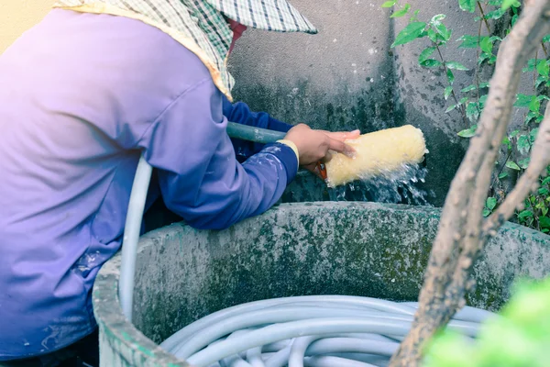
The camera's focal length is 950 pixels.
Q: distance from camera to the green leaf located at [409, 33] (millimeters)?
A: 2020
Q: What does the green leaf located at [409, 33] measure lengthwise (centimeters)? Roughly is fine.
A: 8
